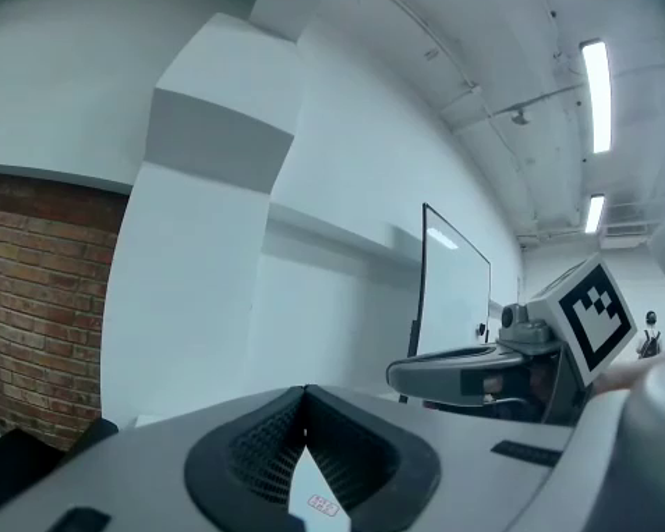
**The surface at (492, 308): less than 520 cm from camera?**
Yes

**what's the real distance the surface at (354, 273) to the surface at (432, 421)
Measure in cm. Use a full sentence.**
The real-world distance between the surface at (354, 273) and the surface at (432, 421) is approximately 102.8 cm.

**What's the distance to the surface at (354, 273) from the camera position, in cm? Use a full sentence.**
From the lens, the surface at (354, 273) is about 109.2 cm away.

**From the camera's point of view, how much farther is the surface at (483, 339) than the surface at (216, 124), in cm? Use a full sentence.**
The depth offset of the surface at (483, 339) relative to the surface at (216, 124) is 103.4 cm.

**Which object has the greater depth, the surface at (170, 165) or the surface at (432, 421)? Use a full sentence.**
In this photo, of the surface at (170, 165) and the surface at (432, 421), the more distant one is the surface at (170, 165).

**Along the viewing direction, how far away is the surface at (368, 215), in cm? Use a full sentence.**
The depth at the surface at (368, 215) is 97.1 cm.

